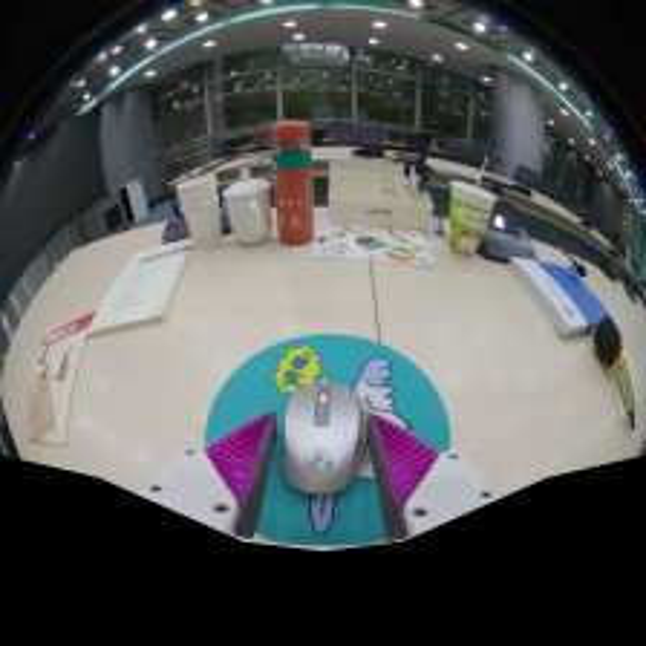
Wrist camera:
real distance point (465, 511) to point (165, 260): 537 mm.
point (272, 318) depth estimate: 306 mm.
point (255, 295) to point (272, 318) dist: 56 mm.
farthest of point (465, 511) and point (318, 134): Point (318, 134).
